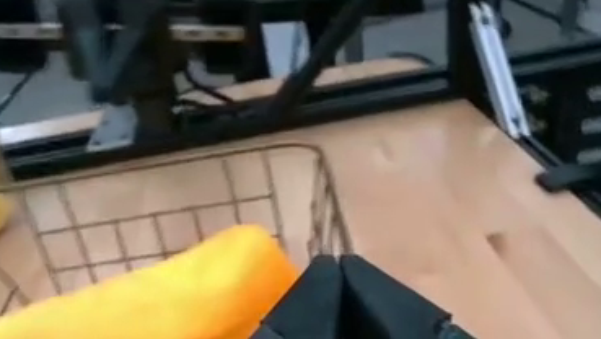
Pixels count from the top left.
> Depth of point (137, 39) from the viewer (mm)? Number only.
340
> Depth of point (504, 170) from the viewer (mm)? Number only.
506
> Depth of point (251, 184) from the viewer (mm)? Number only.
542
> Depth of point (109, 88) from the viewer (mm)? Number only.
323
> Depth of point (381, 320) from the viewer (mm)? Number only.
76
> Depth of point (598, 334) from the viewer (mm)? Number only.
325
